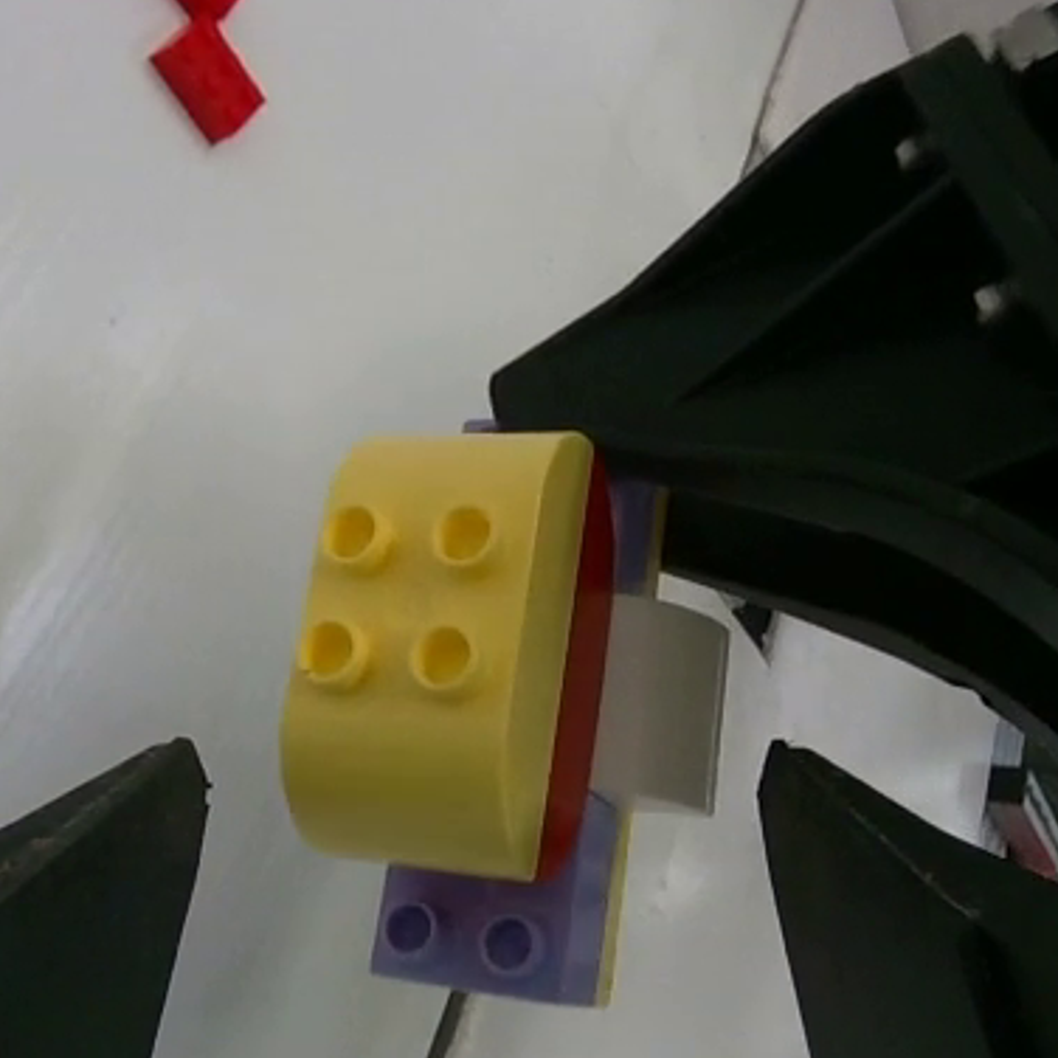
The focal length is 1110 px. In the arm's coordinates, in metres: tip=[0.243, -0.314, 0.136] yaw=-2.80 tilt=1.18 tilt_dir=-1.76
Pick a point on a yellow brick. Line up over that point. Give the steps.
Yellow brick: at (437, 620)
Where the gripper would land: (475, 771)
Offset right in the picture ≈ -0.011 m
Offset up in the picture ≈ 0.020 m
Picture right, in the arm's axes = (cos(yaw), sin(yaw)) = (cos(-2.80), sin(-2.80)) = (-0.942, -0.335)
Picture up, in the arm's axes = (-sin(yaw), cos(yaw)) = (0.335, -0.942)
Move = offset right · picture right + offset up · picture up = -0.011 · (-0.942, -0.335) + 0.020 · (0.335, -0.942) = (0.017, -0.015) m
Target = tip + move = (0.243, -0.314) + (0.017, -0.015) = (0.260, -0.329) m
Length of the move = √(0.017² + (-0.015)²) = 0.023 m
Lined up before moving (within 0.02 m)? 0.023 ≥ 0.02, so no
